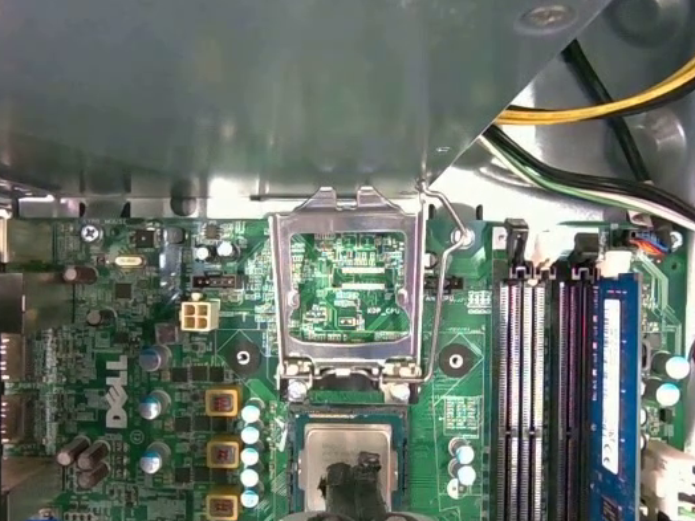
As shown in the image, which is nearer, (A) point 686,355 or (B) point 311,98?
(B) point 311,98

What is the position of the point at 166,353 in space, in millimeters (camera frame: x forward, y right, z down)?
(182, -64, 33)

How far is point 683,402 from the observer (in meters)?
0.19

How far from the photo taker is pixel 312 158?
5.10 inches

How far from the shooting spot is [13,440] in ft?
0.58

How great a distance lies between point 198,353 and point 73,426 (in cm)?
5.4

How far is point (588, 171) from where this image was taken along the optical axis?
0.650 feet

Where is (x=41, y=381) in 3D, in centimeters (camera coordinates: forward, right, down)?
(18.4, -11.2, 4.4)

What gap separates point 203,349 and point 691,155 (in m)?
0.19

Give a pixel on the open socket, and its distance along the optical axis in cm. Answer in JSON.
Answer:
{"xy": [293, 460], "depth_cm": 18.0}

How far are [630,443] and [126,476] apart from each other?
0.17 metres

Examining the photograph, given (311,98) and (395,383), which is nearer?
(311,98)

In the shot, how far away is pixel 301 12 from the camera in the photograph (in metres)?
0.06

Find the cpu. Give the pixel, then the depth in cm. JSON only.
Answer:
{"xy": [326, 447], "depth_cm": 17.7}

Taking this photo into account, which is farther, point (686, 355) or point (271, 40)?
point (686, 355)

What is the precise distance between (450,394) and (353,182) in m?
0.08

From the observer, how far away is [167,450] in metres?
0.18

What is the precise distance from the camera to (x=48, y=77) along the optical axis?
7.6cm

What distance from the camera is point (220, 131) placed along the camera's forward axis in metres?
0.11
